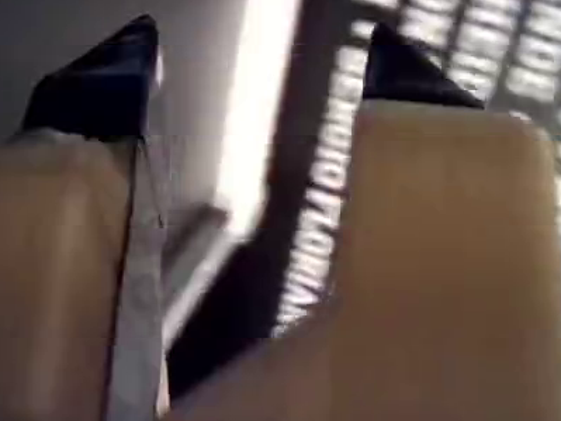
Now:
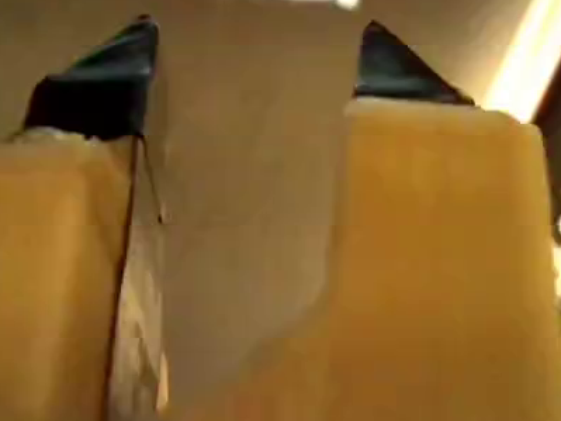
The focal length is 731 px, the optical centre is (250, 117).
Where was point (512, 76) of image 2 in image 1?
out of view
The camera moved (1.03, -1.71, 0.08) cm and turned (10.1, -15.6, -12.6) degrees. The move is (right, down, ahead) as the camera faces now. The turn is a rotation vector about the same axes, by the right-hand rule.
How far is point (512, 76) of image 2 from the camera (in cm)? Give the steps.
Match in image 1: out of view, so can't triangulate
Depth ≈ 46.7 cm
